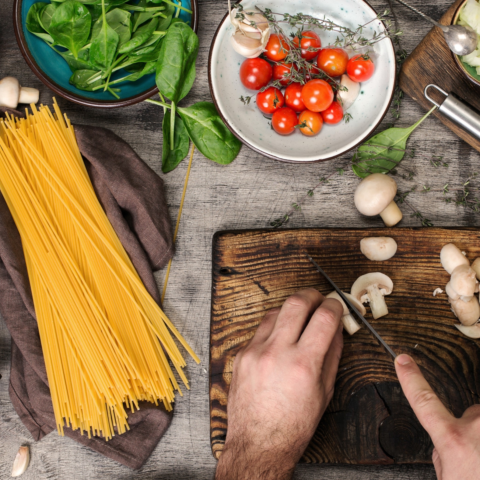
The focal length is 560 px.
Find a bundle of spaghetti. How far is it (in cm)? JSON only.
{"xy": [82, 280], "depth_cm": 43.9}
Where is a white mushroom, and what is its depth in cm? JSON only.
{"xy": [378, 198], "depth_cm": 45.2}
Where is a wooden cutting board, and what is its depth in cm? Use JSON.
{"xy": [406, 330], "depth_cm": 46.1}
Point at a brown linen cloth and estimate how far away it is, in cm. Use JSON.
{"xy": [9, 274], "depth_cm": 46.0}
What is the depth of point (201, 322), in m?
0.483
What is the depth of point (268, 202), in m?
0.484
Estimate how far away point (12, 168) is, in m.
0.444
